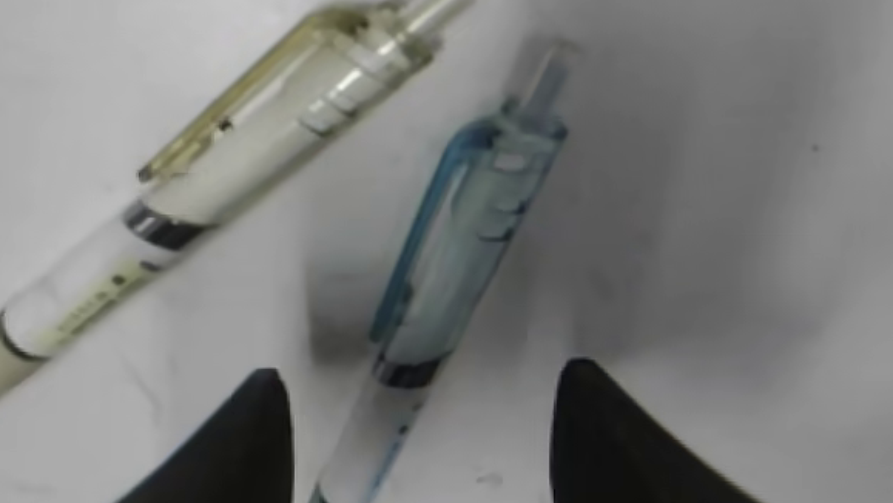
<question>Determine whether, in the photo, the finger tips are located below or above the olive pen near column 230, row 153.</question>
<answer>In the photo, the finger tips are below the olive pen near column 230, row 153.</answer>
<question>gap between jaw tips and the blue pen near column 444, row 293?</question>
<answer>Approximately 2.1 centimeters.</answer>
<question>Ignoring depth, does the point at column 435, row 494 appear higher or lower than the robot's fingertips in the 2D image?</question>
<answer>In the 2D image, the point at column 435, row 494 appears lower than the robot's fingertips.</answer>
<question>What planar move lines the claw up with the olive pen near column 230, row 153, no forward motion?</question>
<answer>Translate 2.8 centimeters to the left and 4.2 centimeters up.</answer>
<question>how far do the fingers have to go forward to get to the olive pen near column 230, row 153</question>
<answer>0.9 centimeters from the fingertips.</answer>
